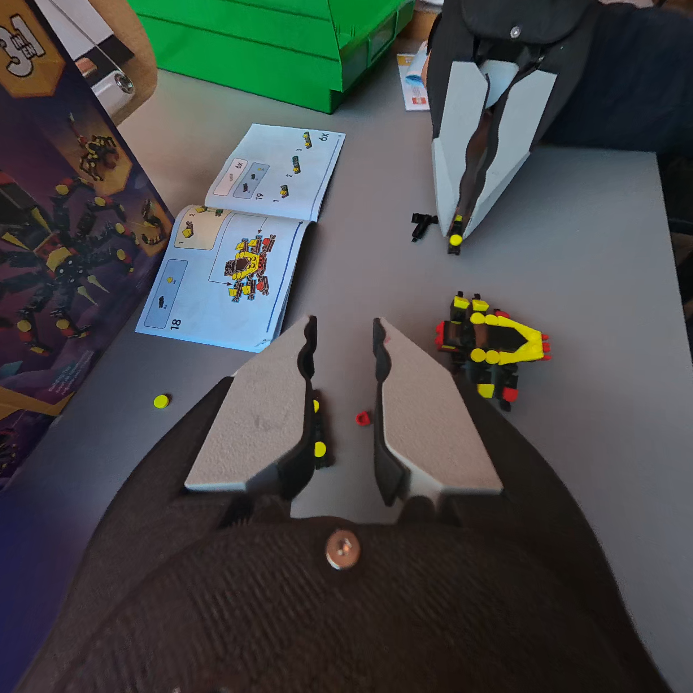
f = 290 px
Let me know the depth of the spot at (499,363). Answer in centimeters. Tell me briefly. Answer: Around 16.7cm.
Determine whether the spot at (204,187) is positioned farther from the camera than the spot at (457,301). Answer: yes
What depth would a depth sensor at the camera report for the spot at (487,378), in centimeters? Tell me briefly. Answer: It's roughly 17.5cm from the lens.
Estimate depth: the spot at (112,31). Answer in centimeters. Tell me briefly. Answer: Its depth is about 22.5cm.
